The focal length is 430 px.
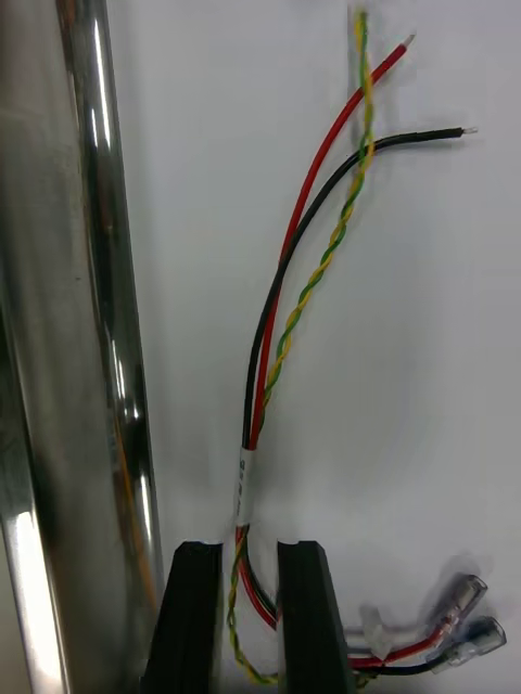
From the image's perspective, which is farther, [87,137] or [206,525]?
[206,525]

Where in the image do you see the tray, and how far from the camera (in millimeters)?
[87, 325], 105 millimeters

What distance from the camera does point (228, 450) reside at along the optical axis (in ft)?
0.388

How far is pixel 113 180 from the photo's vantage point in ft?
0.349

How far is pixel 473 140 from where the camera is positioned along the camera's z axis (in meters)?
0.095

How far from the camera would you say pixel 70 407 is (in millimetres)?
101

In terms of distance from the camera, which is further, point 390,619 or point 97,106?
point 390,619

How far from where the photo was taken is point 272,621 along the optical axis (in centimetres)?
12.4

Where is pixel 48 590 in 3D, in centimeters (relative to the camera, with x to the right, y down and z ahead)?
(-4.7, 5.7, 9.9)

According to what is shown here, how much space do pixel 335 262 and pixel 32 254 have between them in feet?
0.227

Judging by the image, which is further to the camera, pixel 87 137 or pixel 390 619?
pixel 390 619

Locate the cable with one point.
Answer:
(244, 483)

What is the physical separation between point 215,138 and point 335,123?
2.8 cm

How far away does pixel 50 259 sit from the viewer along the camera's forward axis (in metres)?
0.096

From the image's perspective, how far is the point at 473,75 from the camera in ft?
0.302

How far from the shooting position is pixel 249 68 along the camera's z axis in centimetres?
9.8

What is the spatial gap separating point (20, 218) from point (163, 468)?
7.4 centimetres

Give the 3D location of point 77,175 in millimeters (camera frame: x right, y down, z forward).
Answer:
(-41, -40, 100)

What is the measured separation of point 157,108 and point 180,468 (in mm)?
94
